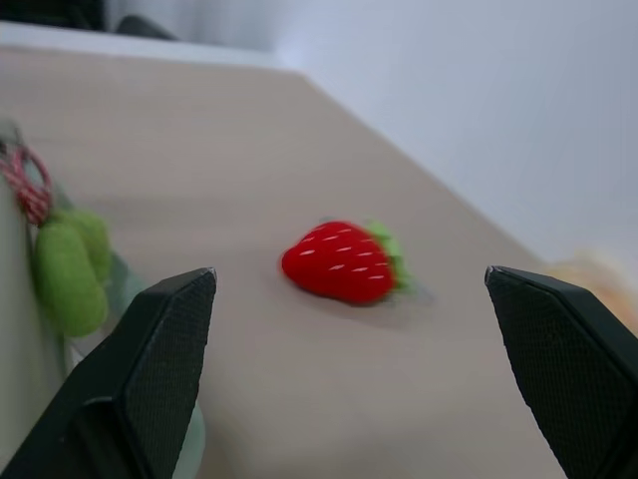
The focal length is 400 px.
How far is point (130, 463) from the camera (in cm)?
6.1
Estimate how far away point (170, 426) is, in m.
0.071
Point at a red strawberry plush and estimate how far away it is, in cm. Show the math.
Position in the image: (337, 261)
Endpoints: (292, 247), (393, 274)
Span in the image = √((393 − 292)² + (274 − 247)²) = 105 px
Actual span ≈ 9.4 cm
Distance = focal length × actual span / span in the image = 400 × 9.4 / 105 = 35.8 cm
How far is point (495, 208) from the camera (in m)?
0.573
